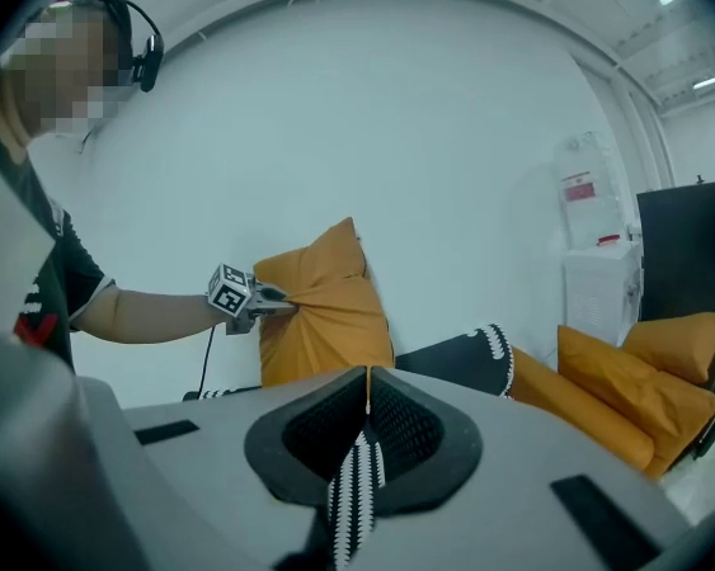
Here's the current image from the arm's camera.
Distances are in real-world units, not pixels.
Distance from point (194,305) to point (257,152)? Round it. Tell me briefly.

About 24 inches apart.

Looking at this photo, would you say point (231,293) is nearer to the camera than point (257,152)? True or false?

true

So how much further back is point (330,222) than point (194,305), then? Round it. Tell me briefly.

Roughly 12 inches farther from the camera.

